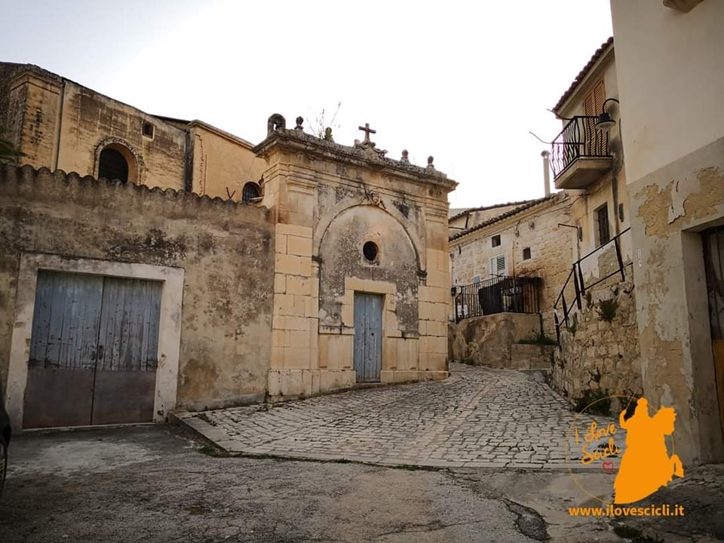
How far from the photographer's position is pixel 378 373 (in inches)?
499

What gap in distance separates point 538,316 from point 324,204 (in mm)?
9833

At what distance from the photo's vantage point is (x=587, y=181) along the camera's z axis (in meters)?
13.8

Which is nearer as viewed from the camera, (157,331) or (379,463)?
(379,463)

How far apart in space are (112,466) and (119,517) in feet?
7.43

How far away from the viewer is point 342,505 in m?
4.67

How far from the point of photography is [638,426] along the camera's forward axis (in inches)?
236

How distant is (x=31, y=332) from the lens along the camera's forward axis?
340 inches

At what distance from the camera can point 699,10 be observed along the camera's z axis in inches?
205

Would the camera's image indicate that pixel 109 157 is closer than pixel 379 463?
No

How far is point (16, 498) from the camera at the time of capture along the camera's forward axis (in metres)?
4.86

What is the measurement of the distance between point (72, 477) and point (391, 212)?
9297 millimetres

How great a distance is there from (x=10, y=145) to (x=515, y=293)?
15847 mm

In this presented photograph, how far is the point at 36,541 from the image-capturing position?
380cm

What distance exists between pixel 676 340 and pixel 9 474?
7042 millimetres

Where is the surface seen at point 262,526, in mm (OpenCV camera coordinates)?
(-753, 1939, 4117)

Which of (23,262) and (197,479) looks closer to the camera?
(197,479)

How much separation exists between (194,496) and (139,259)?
588 centimetres

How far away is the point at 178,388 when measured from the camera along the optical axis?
9922 mm

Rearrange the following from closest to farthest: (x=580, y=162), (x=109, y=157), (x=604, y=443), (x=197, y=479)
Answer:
(x=197, y=479) → (x=604, y=443) → (x=580, y=162) → (x=109, y=157)

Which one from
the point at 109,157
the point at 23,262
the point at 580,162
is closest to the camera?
the point at 23,262

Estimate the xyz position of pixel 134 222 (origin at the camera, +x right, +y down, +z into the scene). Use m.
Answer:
(-4.12, -0.89, 9.81)

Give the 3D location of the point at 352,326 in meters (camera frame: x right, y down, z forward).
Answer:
(-0.21, 1.24, 12.31)
